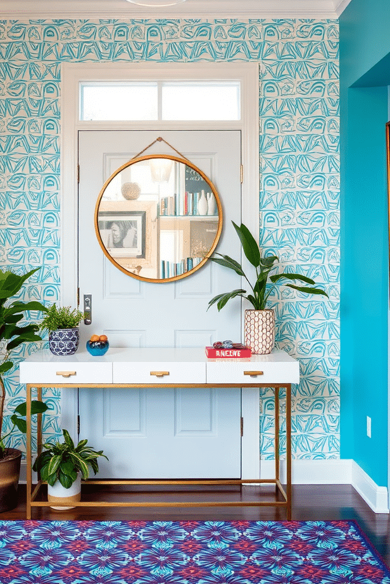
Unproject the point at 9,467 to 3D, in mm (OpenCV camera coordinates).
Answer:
(-947, 896, 3377)

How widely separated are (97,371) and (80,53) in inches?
74.1

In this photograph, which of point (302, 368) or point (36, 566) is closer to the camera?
point (36, 566)

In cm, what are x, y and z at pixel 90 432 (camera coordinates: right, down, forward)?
(-61, 82, 387)

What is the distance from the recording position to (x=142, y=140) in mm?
3797

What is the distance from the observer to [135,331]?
385cm

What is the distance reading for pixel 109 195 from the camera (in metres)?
3.80

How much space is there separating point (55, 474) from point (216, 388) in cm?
103

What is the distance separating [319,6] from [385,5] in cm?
87

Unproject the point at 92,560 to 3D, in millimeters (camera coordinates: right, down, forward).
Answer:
(-440, 1145, 2878)

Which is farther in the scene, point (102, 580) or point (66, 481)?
point (66, 481)

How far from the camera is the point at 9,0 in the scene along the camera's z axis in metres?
3.72

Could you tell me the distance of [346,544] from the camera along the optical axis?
3.09 meters

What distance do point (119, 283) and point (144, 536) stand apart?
1.39 m

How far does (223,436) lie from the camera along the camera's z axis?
12.8ft

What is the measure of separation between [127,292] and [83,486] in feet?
3.68

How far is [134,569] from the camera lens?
9.19 feet

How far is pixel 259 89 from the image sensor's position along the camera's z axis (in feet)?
12.6

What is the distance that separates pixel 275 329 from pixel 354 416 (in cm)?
68

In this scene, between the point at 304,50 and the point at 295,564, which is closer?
the point at 295,564

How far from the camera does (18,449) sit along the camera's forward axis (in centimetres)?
381
